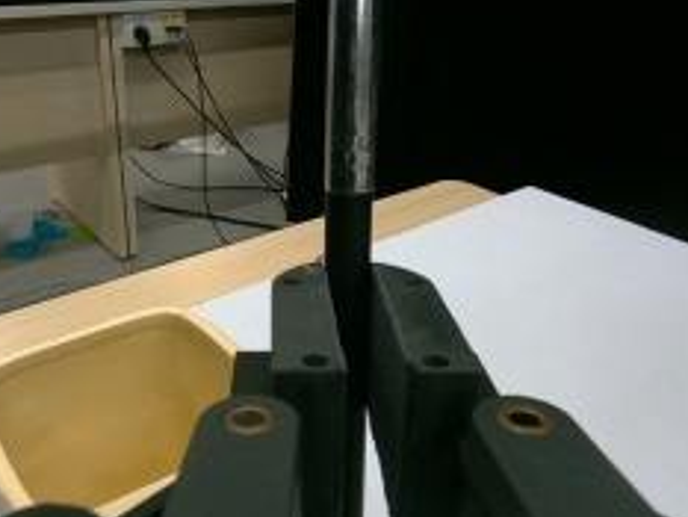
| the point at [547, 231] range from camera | 58.7 cm |
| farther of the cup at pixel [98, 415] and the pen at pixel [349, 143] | the cup |
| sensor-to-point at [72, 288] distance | 168.1 cm |
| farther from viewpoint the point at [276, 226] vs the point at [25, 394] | the point at [276, 226] |
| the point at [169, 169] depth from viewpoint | 241.0 cm |
